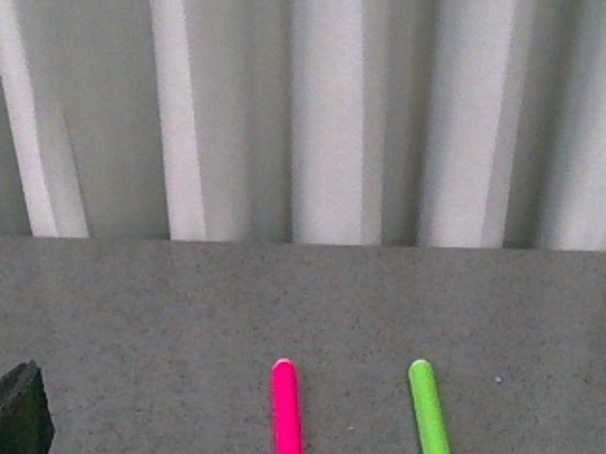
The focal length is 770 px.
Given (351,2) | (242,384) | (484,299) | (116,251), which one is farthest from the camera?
(116,251)

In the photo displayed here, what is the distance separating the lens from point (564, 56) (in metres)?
0.60

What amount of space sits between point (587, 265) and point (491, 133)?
14.4cm

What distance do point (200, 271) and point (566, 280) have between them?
11.64 inches

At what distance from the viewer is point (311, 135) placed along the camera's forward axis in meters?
0.61

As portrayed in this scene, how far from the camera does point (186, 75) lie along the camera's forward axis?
1.881 feet

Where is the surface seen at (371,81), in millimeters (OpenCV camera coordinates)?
(51, -111, 581)

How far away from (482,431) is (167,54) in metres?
0.34

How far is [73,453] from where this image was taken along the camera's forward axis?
447mm

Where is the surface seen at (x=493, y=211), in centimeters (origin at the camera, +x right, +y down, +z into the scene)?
(15.9, -1.3, 64.3)

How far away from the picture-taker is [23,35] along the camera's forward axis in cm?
56.6

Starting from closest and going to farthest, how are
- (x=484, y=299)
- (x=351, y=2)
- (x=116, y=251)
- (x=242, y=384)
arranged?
1. (x=242, y=384)
2. (x=351, y=2)
3. (x=484, y=299)
4. (x=116, y=251)

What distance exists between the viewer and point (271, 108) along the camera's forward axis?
641 mm

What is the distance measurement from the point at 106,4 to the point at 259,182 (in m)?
0.20

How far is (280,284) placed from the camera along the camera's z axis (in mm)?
610

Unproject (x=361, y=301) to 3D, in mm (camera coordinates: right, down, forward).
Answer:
(45, 57, 589)

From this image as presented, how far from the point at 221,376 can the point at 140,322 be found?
0.09 m

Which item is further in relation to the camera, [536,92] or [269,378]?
[536,92]

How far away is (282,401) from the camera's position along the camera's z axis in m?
0.47

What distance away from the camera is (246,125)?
63.5 centimetres

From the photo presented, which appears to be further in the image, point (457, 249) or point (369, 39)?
point (457, 249)

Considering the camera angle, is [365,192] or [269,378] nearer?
[269,378]

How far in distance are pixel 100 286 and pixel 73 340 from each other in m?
0.07
